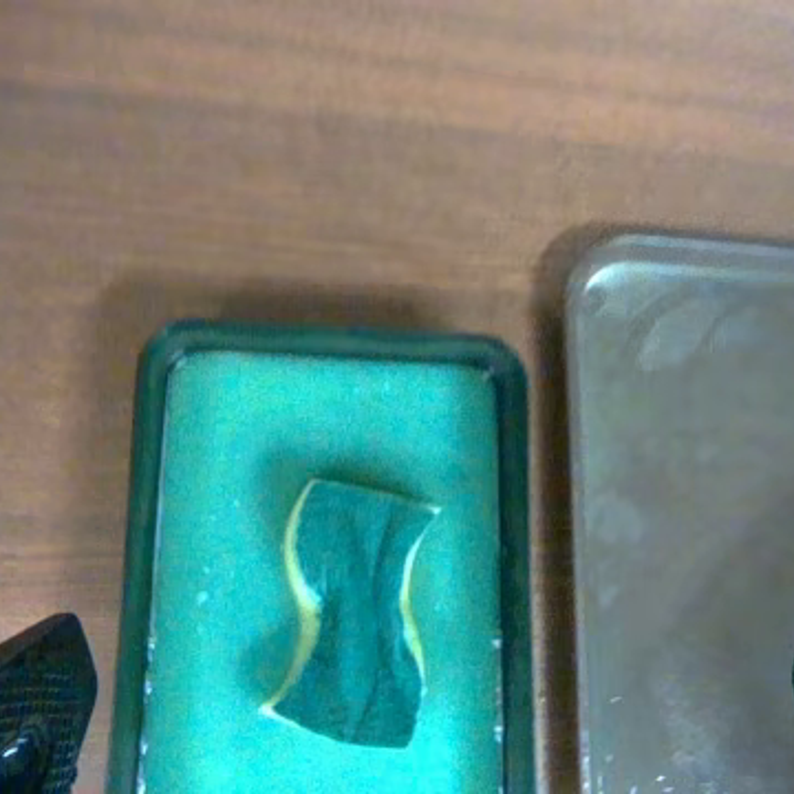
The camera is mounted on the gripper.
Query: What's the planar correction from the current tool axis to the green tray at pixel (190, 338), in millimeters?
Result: 129 mm left, 57 mm down
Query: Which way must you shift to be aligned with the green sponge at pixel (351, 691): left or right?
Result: left
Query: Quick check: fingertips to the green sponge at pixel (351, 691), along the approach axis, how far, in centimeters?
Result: 16 cm
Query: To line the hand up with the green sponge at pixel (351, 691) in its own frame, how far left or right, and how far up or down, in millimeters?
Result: 45 mm left, 193 mm down
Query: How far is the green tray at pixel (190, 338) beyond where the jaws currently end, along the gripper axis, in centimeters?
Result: 26 cm
